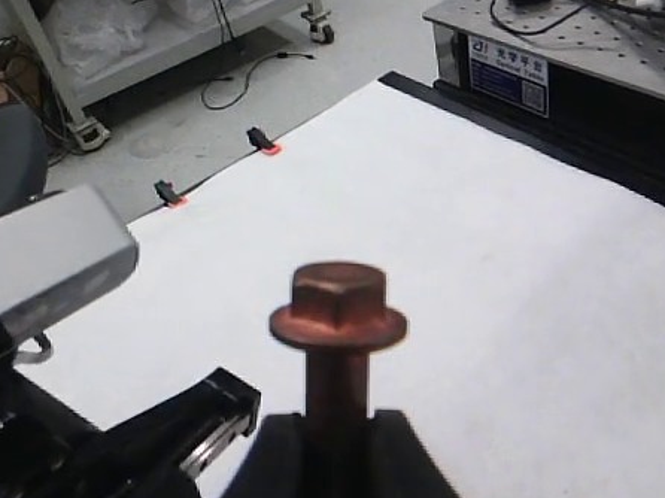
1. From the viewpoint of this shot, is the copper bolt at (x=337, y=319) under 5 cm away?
no
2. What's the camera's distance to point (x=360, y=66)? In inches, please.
approximately 90 in
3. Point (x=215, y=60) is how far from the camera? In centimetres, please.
approximately 255 cm
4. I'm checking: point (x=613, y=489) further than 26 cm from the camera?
yes
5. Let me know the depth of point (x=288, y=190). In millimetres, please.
approximately 763 mm
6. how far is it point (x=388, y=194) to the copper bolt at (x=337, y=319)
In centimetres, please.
approximately 63 cm
